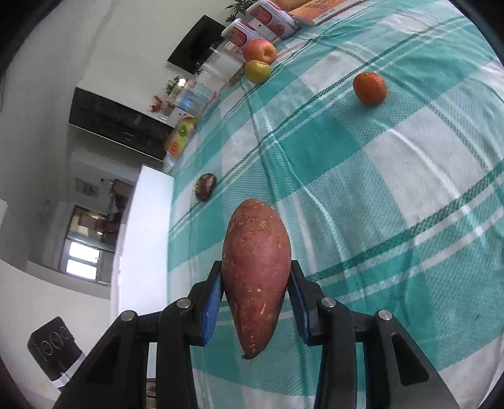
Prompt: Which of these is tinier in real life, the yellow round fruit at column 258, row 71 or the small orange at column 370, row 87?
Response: The small orange.

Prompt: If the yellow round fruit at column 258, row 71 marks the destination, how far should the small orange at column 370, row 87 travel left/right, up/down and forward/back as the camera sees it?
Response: 9.2 cm to the left, 14.4 cm up, 15.5 cm forward.

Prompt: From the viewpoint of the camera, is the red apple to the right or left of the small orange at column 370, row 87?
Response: Left.

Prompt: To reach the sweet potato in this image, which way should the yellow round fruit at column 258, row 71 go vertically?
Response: Down.

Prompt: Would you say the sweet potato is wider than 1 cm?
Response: Yes.

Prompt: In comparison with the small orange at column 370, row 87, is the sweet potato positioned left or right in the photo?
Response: Left.

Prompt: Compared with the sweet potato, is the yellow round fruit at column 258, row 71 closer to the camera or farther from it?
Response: Farther.

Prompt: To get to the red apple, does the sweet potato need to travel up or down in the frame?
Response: Up.

